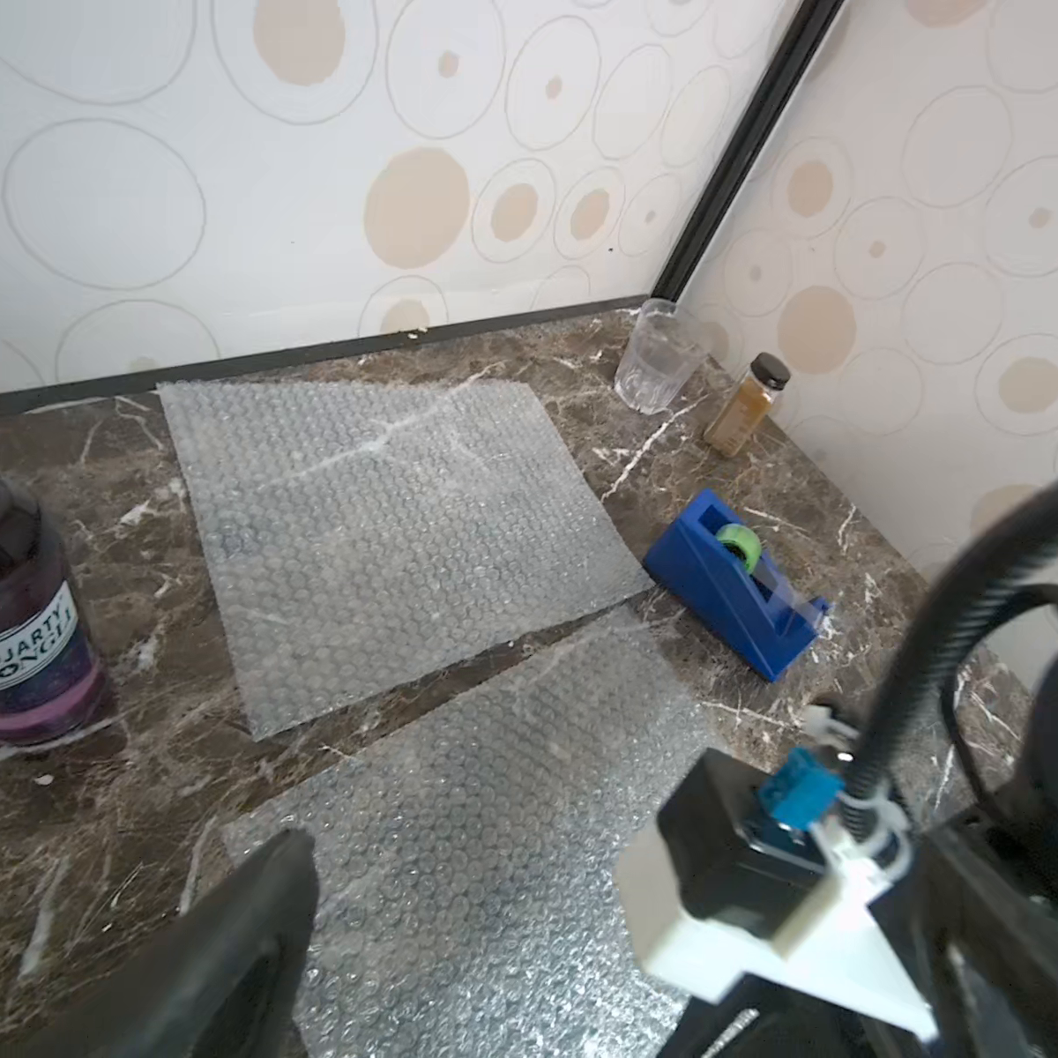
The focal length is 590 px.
Do you know how wide the bubble wrap near (404, 523) is? [metres]
0.302

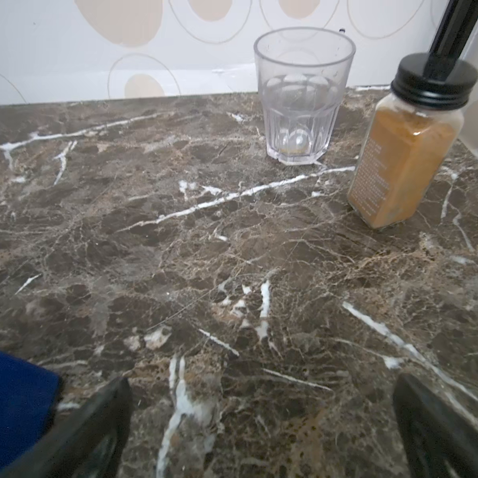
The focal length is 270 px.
Do you know how wide the amber jar near (418, 120) is? [metres]
0.052

